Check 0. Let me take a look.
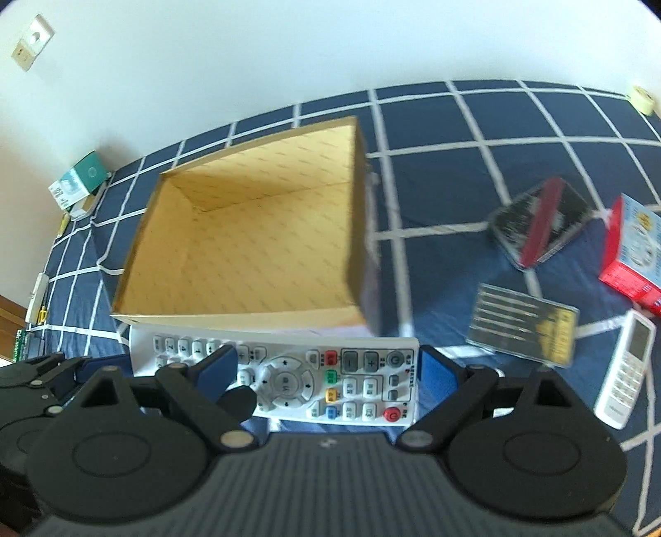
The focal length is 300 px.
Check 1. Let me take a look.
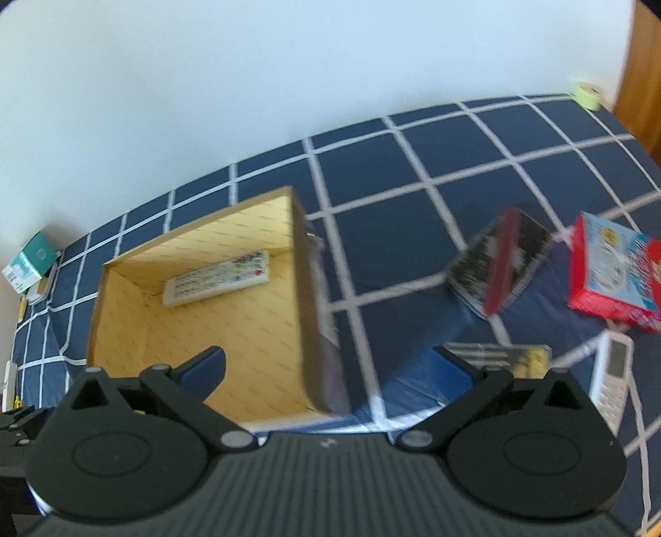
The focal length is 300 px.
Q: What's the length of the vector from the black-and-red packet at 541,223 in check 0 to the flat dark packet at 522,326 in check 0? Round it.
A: 0.12 m.
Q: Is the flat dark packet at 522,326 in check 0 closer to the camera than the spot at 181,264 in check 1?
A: Yes.
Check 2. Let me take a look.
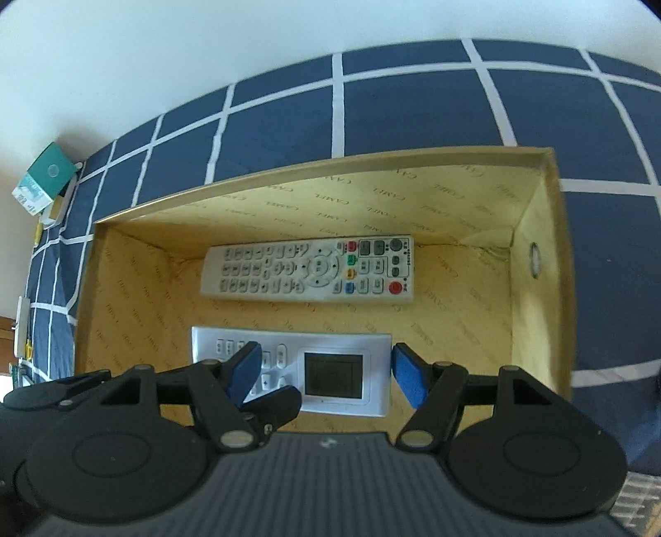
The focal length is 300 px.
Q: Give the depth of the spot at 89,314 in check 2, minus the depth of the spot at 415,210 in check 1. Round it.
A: -0.20 m.
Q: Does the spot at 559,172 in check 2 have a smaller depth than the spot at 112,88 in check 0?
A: Yes.
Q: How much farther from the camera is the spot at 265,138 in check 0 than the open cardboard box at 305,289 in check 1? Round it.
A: 0.08 m.
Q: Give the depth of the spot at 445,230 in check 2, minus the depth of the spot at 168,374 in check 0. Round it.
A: 0.11 m.
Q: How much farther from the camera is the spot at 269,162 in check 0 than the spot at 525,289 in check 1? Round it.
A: 0.10 m.
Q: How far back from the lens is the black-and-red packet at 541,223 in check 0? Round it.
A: 0.29 m.
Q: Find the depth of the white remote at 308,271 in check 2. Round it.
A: 0.22 m.
